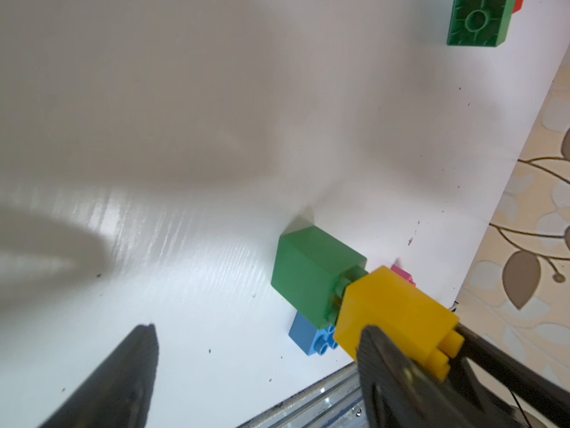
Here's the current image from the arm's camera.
**You're trying to reach the yellow brick near column 383, row 302. Move left or right?**
Right!

**What is the distance between the camera and the yellow brick near column 383, row 302?**
The yellow brick near column 383, row 302 sits about 133 millimeters away.

